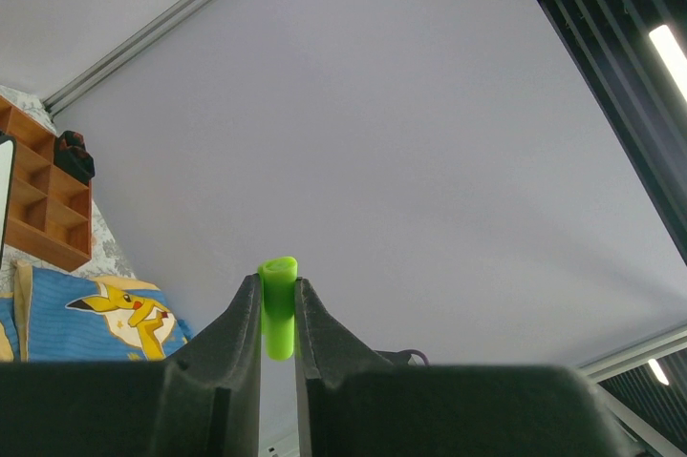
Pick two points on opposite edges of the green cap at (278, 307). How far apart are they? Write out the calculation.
Actual size ≈ 3.4 cm
Edge pixels: (278, 258), (278, 361)
Size in the image = 361 − 258 = 103 px
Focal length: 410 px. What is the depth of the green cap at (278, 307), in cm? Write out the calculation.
Depth = focal length × actual size / size in the image = 410 × 3.4 / 103 = 13.5 cm
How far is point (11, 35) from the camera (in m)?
0.708
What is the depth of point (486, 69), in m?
0.765
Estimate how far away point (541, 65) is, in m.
0.745
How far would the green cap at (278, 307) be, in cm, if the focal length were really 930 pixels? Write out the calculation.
Depth = focal length × actual size / size in the image = 930 × 3.4 / 103 = 30.7 cm
